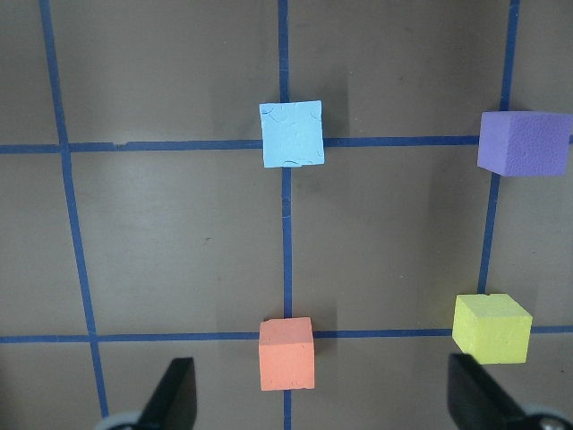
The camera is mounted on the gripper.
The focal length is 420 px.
To nest the orange cube located at (285, 339) onto the yellow cube located at (492, 326), which horizontal direction must the orange cube located at (285, 339) move as the camera sees it: right or left?
right
In a swap of the orange cube located at (285, 339) and the yellow cube located at (492, 326), is the yellow cube located at (492, 326)'s trip across the image toward the left or right?
left
With image x growing to the right, if the target is the purple cube located at (522, 143) and the gripper is at the top blue block located at (291, 125), is the error (target x minus gripper x) negative or positive?
positive
After turning the printed photo 180 degrees, which side of the top blue block located at (291, 125) is the purple cube located at (522, 143) on, left or right?
left
After a quarter turn clockwise of the image, which of the top blue block located at (291, 125) or the orange cube located at (285, 339) lies closer to the right edge?
the top blue block
